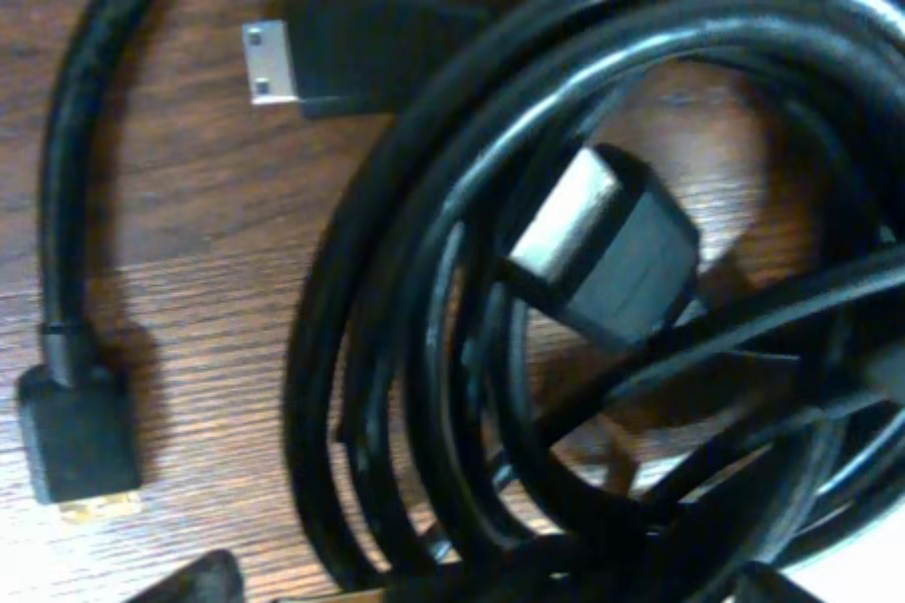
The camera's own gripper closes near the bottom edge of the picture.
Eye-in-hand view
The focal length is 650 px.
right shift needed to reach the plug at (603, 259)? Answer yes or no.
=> Yes.
